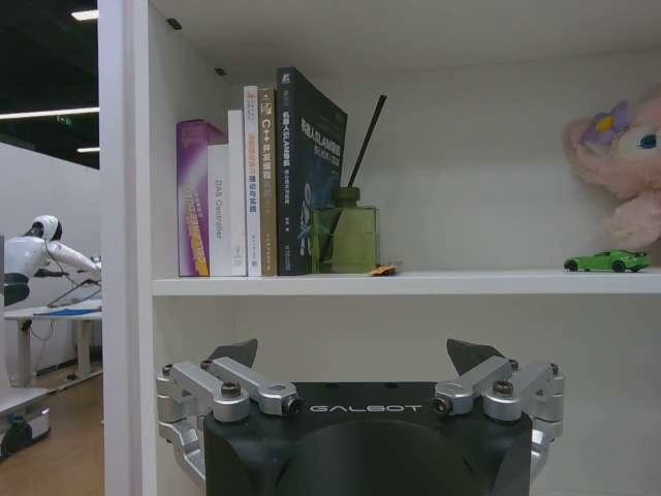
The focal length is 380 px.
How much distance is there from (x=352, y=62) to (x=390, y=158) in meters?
0.169

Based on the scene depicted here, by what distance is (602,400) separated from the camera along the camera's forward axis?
2.000ft

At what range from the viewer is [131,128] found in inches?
28.54

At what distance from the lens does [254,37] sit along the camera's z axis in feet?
1.780

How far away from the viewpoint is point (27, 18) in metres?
3.993

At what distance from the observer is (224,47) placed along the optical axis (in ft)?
1.854

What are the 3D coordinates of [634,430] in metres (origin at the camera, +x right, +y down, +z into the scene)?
(0.510, 0.303, 0.603)

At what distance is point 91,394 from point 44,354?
878mm

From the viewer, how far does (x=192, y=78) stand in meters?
0.567

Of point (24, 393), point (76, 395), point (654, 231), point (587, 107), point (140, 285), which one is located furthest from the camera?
point (76, 395)

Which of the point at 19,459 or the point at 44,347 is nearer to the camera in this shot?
the point at 19,459

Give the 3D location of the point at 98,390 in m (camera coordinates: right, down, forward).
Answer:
(-1.868, 1.235, 3.131)

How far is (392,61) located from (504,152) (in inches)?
9.34

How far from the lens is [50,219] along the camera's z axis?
2583 millimetres

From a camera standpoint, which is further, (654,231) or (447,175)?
(447,175)

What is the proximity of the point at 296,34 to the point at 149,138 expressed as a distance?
0.256 meters

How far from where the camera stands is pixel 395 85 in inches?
25.37
